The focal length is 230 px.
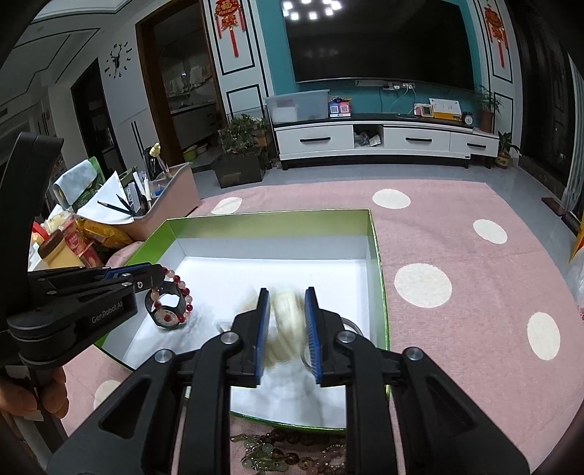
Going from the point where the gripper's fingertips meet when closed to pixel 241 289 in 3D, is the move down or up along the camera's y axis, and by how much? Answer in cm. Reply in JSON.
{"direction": "down", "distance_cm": 2.6}

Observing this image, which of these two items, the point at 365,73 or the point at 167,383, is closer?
the point at 167,383

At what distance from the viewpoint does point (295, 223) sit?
25.3 cm

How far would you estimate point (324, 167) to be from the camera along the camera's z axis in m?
1.751

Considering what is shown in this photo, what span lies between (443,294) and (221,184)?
1.766 m

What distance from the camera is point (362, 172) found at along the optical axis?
1571 mm

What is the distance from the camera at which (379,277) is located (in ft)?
0.509

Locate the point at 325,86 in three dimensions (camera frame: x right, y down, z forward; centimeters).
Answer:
(31.1, -128.0, 157.9)

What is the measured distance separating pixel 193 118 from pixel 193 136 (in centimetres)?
28.4

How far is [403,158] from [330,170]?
24.31 inches

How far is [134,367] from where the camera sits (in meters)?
0.179

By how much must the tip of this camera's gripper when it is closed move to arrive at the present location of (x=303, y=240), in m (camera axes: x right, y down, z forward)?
(0.016, -0.033, 0.137)

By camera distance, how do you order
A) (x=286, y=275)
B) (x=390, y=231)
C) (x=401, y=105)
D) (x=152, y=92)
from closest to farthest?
(x=286, y=275) < (x=390, y=231) < (x=401, y=105) < (x=152, y=92)

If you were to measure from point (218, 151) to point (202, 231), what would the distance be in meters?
3.123

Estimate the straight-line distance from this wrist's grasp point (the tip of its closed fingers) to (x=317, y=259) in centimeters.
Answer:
15.5

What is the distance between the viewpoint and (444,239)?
0.268 m

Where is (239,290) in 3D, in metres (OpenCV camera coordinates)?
(-0.059, 0.064, 0.261)

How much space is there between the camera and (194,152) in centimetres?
291.4

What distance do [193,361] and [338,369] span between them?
5.0 centimetres

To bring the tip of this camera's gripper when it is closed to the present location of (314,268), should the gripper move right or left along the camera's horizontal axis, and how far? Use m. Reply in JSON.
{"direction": "right", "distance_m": 0.030}

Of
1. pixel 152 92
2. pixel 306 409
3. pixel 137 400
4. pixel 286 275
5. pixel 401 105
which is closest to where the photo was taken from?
pixel 137 400

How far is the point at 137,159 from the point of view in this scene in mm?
2259

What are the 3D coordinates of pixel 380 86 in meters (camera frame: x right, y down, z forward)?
(0.781, -1.282, 1.470)

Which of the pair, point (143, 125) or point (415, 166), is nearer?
point (415, 166)

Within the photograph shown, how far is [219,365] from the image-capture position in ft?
0.199

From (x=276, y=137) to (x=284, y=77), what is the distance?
59.6cm
